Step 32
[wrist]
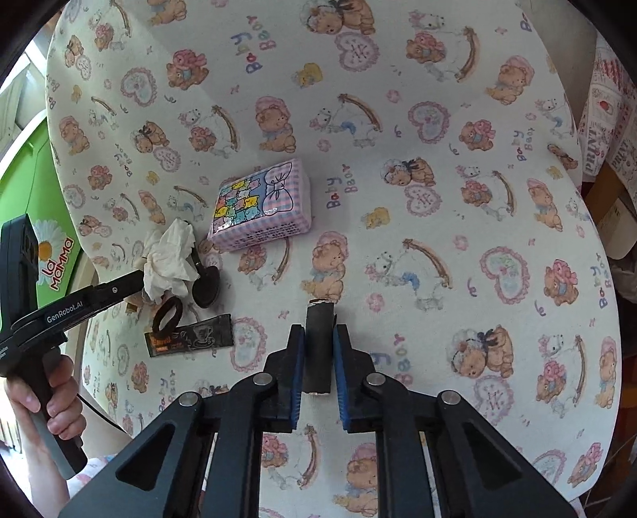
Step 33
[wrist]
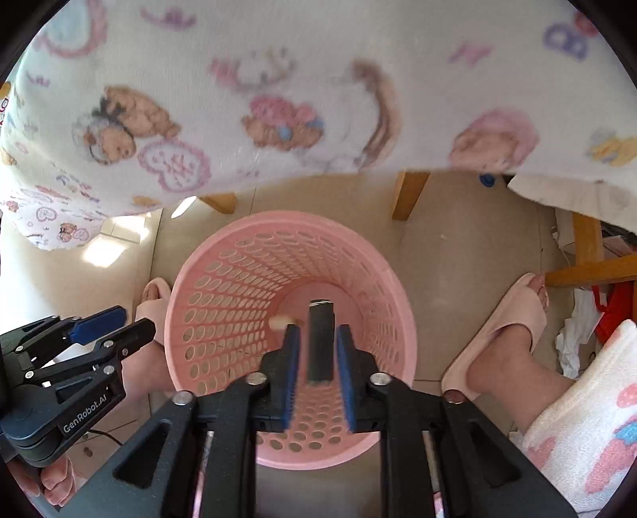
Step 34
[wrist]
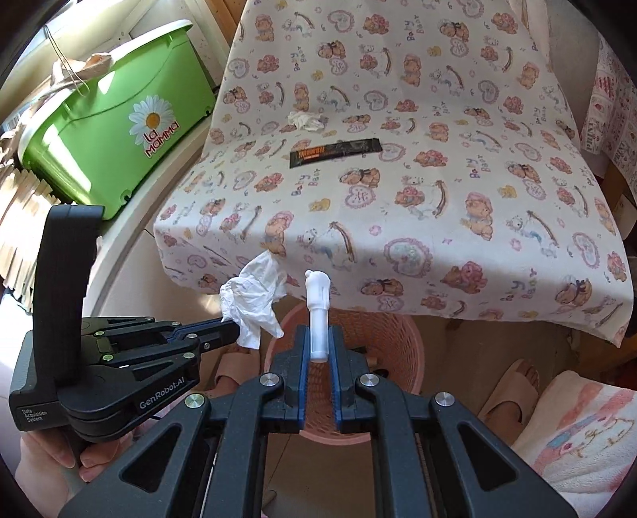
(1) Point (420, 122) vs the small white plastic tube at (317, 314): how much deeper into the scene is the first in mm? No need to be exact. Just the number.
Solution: 109
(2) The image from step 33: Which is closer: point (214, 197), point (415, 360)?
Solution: point (415, 360)
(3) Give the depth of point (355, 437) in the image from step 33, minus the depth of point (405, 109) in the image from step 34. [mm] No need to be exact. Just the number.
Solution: -81
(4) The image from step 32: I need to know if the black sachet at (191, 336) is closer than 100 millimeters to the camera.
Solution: No
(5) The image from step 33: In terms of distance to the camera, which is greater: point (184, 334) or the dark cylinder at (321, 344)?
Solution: point (184, 334)
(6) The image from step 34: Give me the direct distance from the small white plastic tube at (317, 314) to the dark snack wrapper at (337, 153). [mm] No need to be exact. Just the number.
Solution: 181
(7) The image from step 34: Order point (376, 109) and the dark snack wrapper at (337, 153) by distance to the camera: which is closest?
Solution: dark snack wrapper at (337, 153)
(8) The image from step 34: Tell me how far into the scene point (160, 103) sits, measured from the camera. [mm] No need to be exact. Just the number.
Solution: 329
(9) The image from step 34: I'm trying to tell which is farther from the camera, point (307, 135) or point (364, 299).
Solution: point (307, 135)
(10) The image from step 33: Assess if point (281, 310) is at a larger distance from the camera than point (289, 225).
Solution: Yes
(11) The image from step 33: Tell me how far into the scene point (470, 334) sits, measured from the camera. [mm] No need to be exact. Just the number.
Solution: 350
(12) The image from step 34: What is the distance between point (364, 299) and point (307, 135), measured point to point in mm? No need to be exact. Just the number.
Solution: 218
